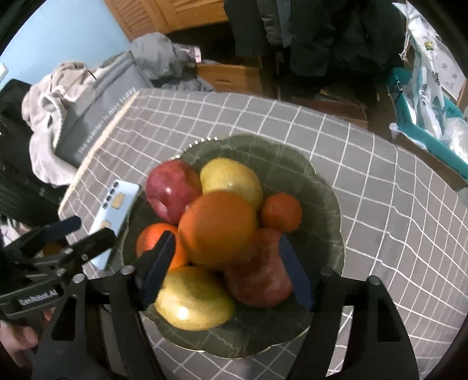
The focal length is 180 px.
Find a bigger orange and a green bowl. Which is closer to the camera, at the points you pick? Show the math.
Bigger orange: pixel (218, 226), depth ≈ 14.5 cm
Green bowl: pixel (281, 169), depth ≈ 19.9 cm
Comparison: 14.5 < 19.9
Answer: bigger orange
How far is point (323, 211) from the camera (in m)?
0.161
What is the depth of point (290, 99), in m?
0.595
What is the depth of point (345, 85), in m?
0.521
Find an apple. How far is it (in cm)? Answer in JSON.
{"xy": [173, 184], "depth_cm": 18.1}
